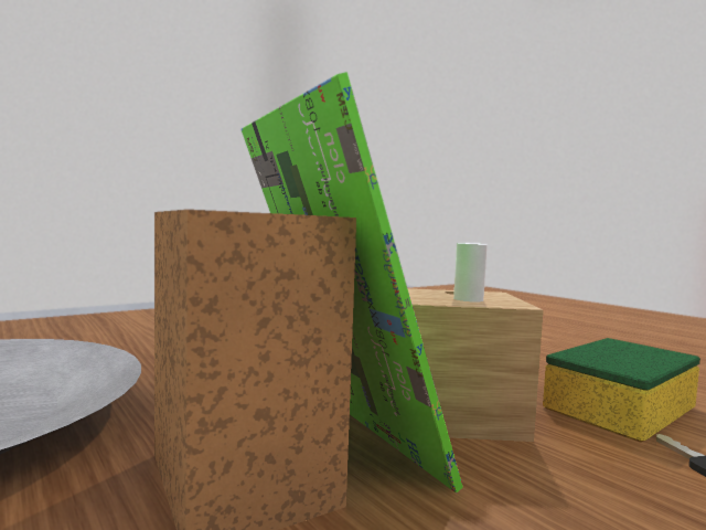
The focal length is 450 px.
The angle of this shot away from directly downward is 85°.
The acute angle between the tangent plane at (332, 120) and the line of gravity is 22°.
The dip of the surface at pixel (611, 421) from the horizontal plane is 90°.
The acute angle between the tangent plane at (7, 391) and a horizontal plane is 0°.
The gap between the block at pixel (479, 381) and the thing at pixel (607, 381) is 2.5 cm.
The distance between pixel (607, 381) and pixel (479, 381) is 8.6 cm.
